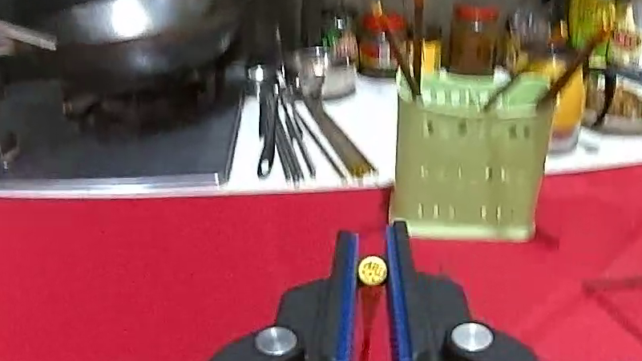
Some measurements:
Locate the stove and estimate the distance from the camera (cm). (127, 150), 57.4 cm
Point to the pale green perforated holder, then give the depth in cm. (472, 168), 42.3 cm
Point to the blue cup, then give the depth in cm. I can't spot any blue cup.
Check whether the camera can see a red cloth. Return a boolean. True
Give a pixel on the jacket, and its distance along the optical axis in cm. I don't see the jacket anywhere in the frame.
